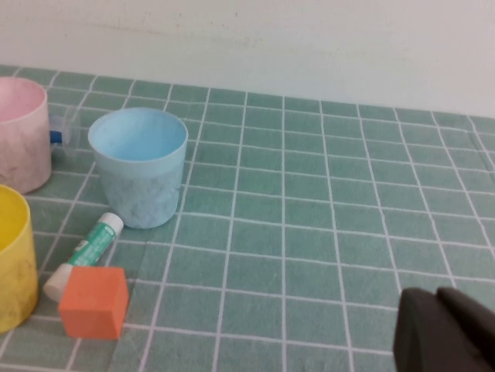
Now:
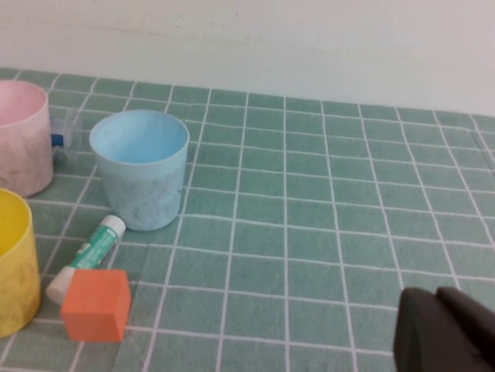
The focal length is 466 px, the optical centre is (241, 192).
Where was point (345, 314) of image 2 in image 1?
[342, 313]
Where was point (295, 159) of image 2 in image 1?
[294, 158]
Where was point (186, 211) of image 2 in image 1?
[184, 210]
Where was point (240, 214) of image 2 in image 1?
[238, 213]
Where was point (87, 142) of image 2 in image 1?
[86, 139]
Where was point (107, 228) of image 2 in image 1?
[105, 225]
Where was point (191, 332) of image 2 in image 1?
[188, 329]
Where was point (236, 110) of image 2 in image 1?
[235, 109]
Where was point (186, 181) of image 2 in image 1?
[184, 179]
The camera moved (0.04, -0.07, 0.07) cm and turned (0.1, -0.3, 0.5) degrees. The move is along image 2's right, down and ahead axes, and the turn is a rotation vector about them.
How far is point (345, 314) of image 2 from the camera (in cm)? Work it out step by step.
Match in image 1: (342, 313)
Lens distortion: small
With the camera's turn undone = (342, 313) rotated by (-0.1, 0.3, -0.5) degrees = (346, 313)
Shift in x = 346 - 345 = 1 px, too small to triangulate
Depth ≈ 37.2 cm
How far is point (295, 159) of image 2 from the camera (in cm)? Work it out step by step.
Match in image 1: (294, 158)
Lens distortion: small
With the camera's turn undone = (294, 158) rotated by (-0.1, 0.3, -0.5) degrees = (296, 158)
Shift in x = 296 - 295 = 1 px, too small to triangulate
Depth ≈ 52.6 cm
